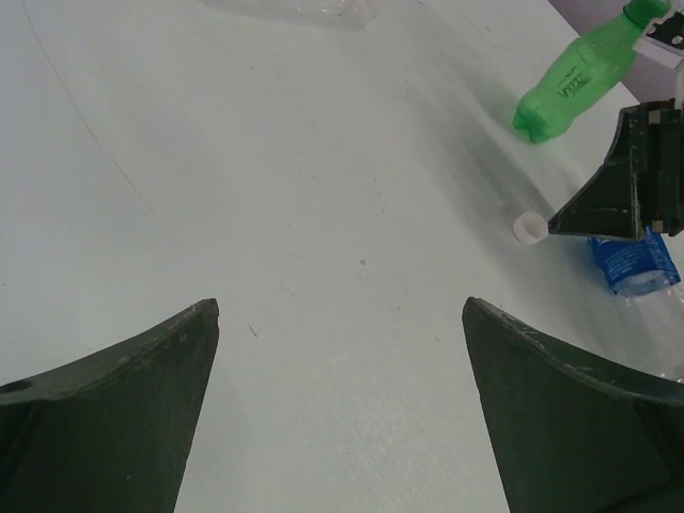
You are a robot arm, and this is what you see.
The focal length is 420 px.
Query: From the wrist camera's view, toward which side should the green cap @ (639, 16) be moved to get in line with the gripper?
Result: Left
Query: I'm trying to figure out the layout here. Is the white cap @ (530, 229) on the left or the right of the green cap @ (639, 16) in the photo?
Result: Left
Query: The green bottle right of hand? Reply YES or NO.
Result: YES
Query: Starting at the green cap @ (639, 16) in the picture, would you move down or up to reach the white cap @ (530, 229)?
Result: Down
